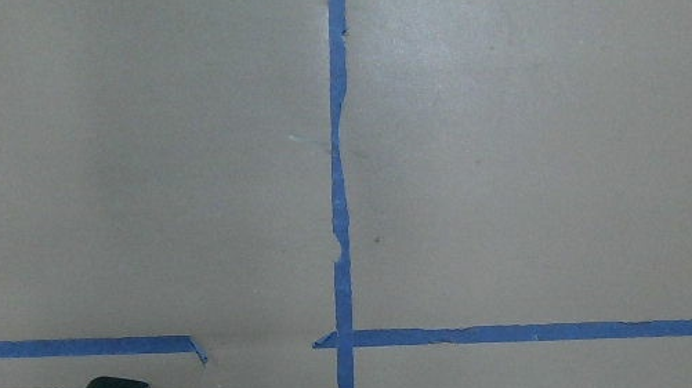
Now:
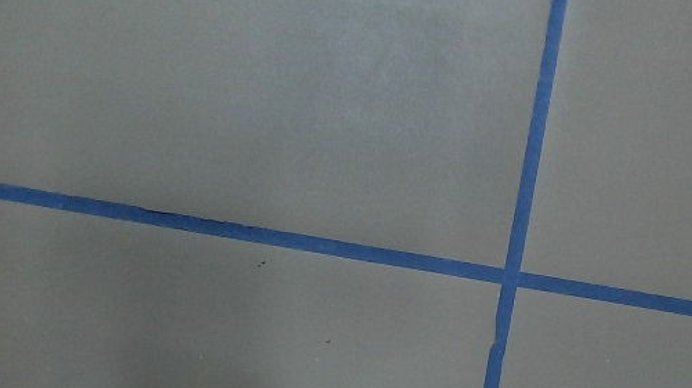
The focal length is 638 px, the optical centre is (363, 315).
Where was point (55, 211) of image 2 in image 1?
[532, 344]
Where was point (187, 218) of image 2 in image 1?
[667, 323]
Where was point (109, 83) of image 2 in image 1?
[563, 199]
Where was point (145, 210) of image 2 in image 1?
[623, 323]
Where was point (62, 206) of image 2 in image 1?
[538, 337]
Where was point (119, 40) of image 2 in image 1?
[564, 152]
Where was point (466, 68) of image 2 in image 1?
out of view
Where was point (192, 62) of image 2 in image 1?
[644, 159]
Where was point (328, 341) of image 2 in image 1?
out of view
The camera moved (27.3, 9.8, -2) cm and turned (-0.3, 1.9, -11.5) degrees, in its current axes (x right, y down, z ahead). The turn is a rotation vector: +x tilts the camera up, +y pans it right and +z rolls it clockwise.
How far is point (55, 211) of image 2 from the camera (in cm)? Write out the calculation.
Match in image 1: (532, 344)
Lens distortion: small
With the camera's turn undone = (532, 344) rotated by (0.3, -1.9, 11.5) degrees = (501, 371)
Shift in x = 501 - 55 = 446 px
Pixels from centre = 501 - 363 = 138 px
Depth = (focal length * move right - pixels from centre * move ahead) / shift = (638 * 27.3 - 138 * (-2)) / 446 = (17417.4 - (-276)) / 446 = 17693.4 / 446 = 39.7 cm
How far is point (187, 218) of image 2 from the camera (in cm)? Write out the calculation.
Match in image 1: (667, 323)
Lens distortion: small
With the camera's turn undone = (667, 323) rotated by (0.3, -1.9, 11.5) degrees = (634, 377)
Shift in x = 634 - 187 = 447 px
Pixels from centre = 634 - 363 = 271 px
Depth = (focal length * move right - pixels from centre * move ahead) / shift = (638 * 27.3 - 271 * (-2)) / 447 = (17417.4 - (-542)) / 447 = 17959.4 / 447 = 40.2 cm
